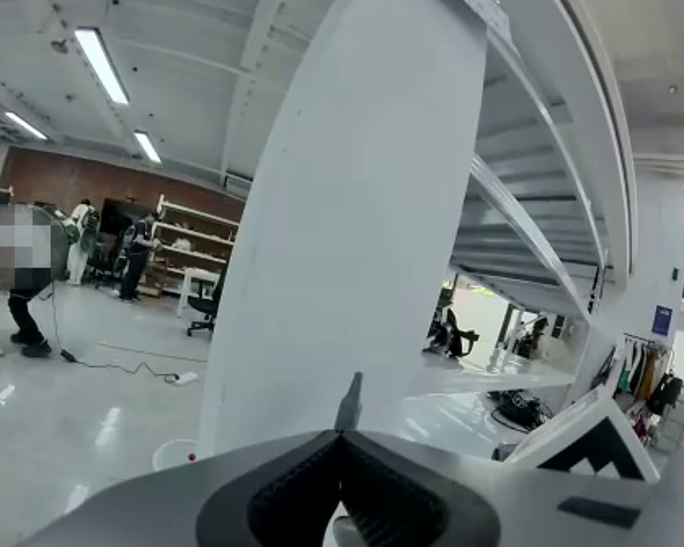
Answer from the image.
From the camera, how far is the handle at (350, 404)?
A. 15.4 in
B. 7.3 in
B

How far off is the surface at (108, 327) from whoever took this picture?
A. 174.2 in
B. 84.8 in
B

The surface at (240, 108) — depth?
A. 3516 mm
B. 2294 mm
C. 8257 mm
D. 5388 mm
B

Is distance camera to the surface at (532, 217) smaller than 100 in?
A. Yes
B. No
A

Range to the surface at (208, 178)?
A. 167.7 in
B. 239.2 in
A

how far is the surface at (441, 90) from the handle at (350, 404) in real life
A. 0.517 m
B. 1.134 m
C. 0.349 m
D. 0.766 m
C

